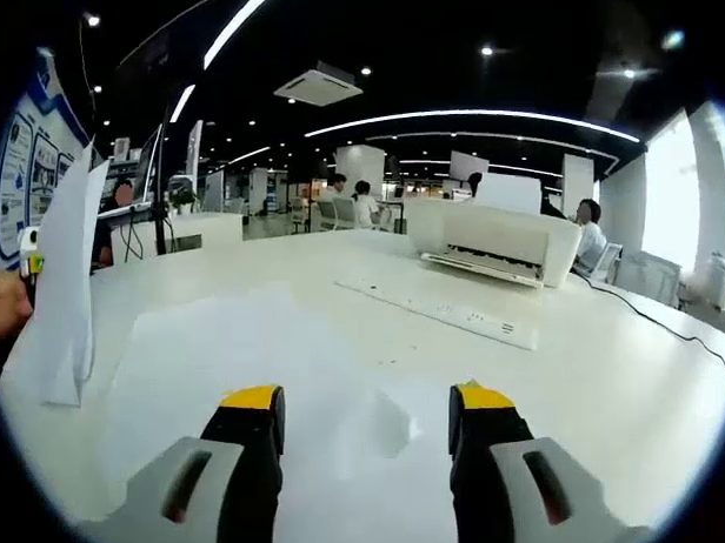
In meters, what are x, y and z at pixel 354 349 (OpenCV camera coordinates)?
(-0.007, 0.070, 0.215)

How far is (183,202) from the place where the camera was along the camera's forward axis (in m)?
2.355

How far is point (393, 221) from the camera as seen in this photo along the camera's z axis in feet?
11.955

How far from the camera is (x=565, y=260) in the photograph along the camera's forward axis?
38.5 cm

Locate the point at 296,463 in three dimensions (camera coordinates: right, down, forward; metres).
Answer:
(-0.036, 0.102, 0.098)

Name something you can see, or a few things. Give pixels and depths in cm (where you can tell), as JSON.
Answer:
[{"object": "white printer", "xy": [500, 241], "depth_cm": 49.6}, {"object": "long white strip", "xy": [441, 308], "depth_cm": 31.0}, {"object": "cable", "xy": [659, 320]}]

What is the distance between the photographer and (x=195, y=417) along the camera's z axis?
112 millimetres

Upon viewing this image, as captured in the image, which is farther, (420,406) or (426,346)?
(426,346)

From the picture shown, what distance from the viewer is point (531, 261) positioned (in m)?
0.466

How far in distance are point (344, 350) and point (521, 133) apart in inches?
213.70

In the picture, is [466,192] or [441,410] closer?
[441,410]

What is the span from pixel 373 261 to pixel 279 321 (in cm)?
31.2

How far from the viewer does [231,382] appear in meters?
0.153

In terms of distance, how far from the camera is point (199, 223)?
5.291 feet

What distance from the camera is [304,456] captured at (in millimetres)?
104

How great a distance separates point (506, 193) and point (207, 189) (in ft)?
13.477

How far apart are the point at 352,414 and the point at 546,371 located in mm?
180

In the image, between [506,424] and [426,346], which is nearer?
[506,424]
